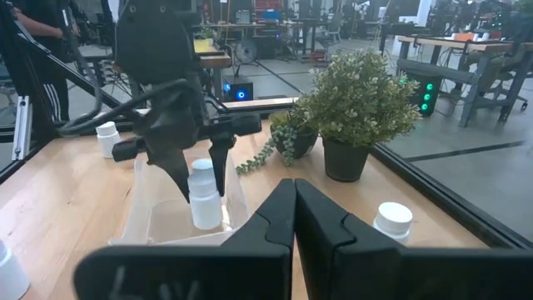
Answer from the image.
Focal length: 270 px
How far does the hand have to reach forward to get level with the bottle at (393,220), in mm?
147
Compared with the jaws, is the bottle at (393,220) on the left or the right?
right
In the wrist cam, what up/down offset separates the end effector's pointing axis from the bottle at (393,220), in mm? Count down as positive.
+117
